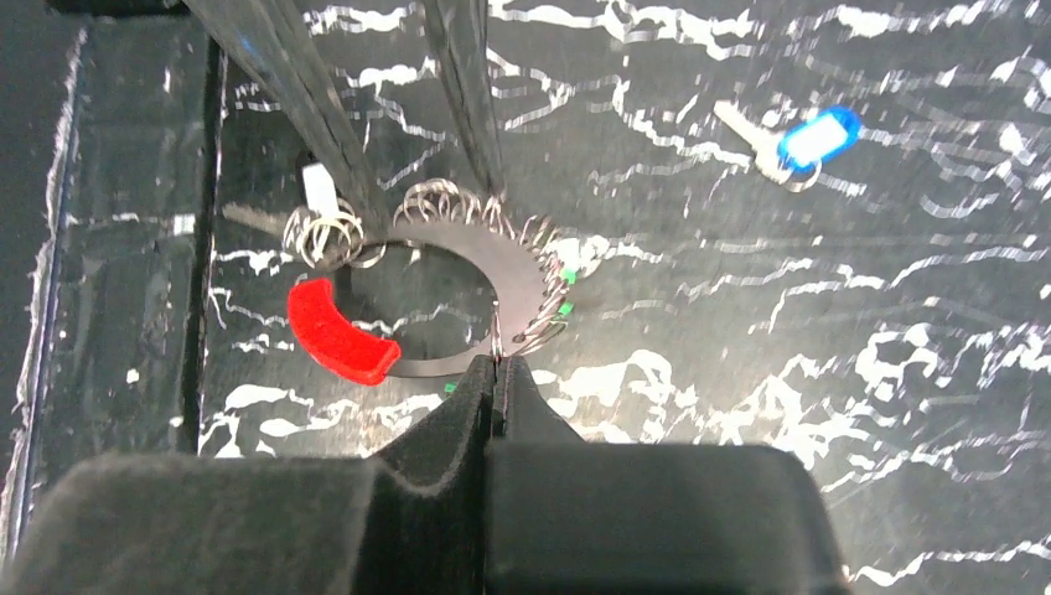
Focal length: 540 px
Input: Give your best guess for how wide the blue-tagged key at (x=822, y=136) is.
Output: 2.2cm wide.
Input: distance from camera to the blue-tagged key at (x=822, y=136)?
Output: The depth is 27.5cm.
